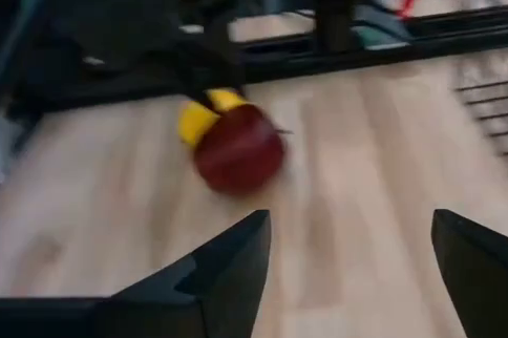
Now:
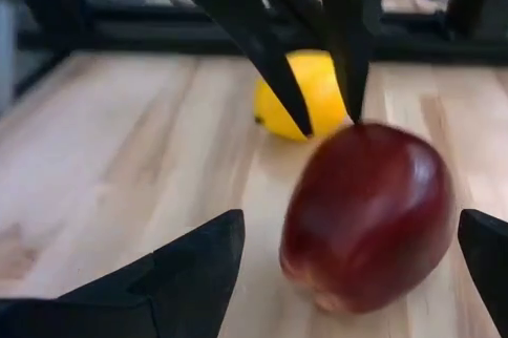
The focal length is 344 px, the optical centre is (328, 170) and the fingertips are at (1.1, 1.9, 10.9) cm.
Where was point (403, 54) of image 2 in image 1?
[287, 71]
